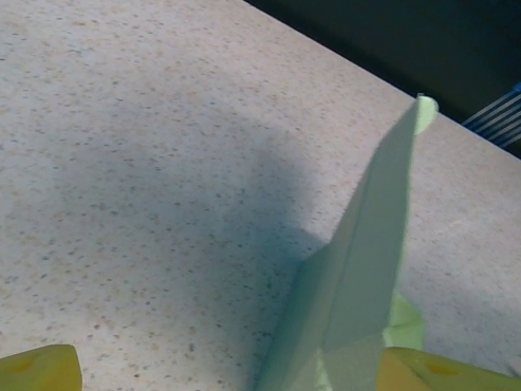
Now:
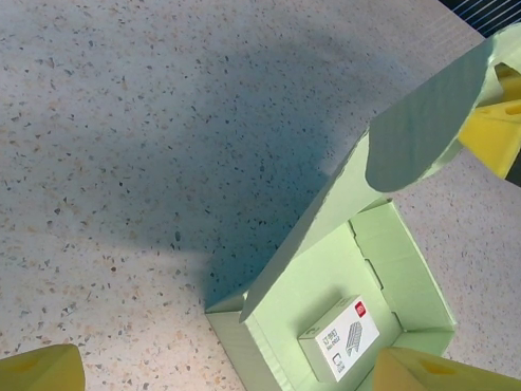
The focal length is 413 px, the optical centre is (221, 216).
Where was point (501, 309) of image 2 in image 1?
out of view
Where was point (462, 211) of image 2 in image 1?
[470, 319]
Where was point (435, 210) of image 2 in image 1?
[440, 319]
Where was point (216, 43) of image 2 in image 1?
[234, 179]
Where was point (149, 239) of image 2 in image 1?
[167, 350]
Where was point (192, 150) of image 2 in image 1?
[208, 272]
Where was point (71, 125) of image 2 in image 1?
[112, 256]
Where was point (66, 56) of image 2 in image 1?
[113, 200]
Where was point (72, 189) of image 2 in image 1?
[109, 309]
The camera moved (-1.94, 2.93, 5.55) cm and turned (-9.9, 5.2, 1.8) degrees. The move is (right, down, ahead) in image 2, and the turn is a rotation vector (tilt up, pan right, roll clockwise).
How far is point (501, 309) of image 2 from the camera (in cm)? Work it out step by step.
In image 1: out of view, so can't triangulate
Depth ≈ 41.5 cm
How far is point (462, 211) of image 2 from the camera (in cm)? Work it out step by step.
In image 1: (470, 319)
Lens distortion: small
With the camera's turn undone = (470, 319) rotated by (9.9, -5.2, -1.8) degrees = (418, 236)
Disparity in x = 418 − 462 = -44 px
Pixels from centre = 418 − 221 = 197 px
Depth = (focal length × move right − pixels from centre × move ahead) / disparity = (413 × (-1.94) − 197 × 5.55) / (-44) = (-801.22 − 1093.35) / (-44) = -1894.57 / (-44) = 43.1 cm
